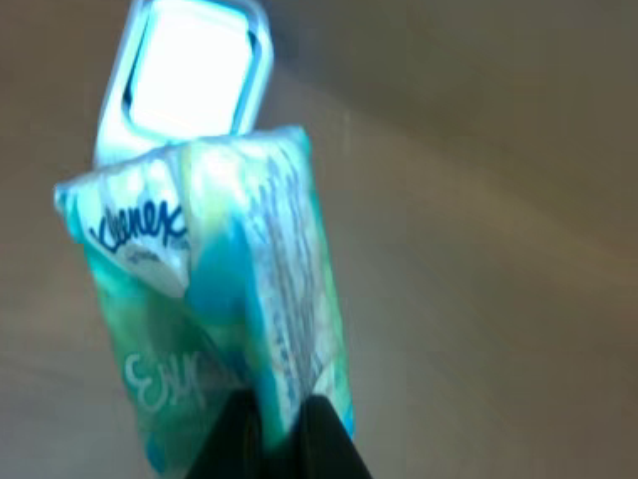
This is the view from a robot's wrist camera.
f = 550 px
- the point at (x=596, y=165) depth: 0.446 m.
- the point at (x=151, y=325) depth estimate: 0.098 m.
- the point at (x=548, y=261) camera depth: 0.446 m.
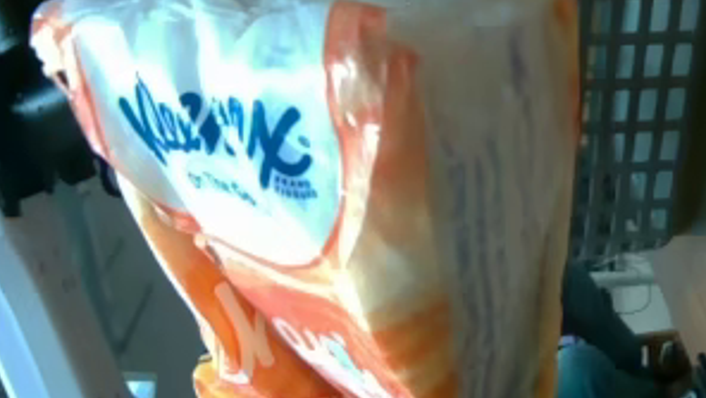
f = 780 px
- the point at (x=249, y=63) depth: 0.069 m.
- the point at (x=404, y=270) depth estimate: 0.068 m.
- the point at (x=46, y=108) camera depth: 0.474 m.
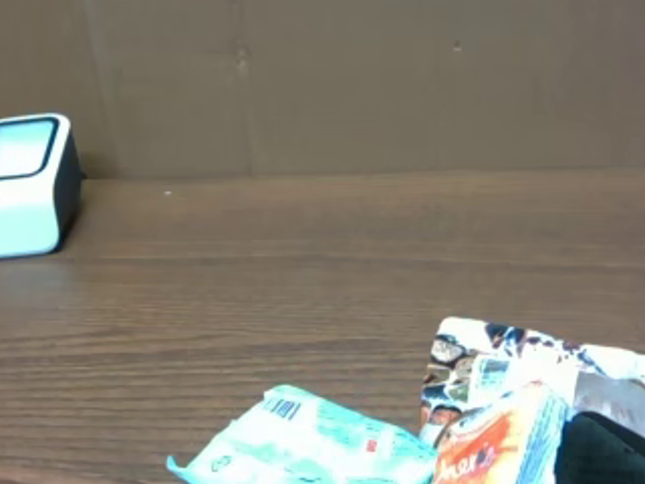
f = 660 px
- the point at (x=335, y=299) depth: 0.455 m.
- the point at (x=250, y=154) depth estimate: 0.651 m.
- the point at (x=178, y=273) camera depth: 0.500 m.
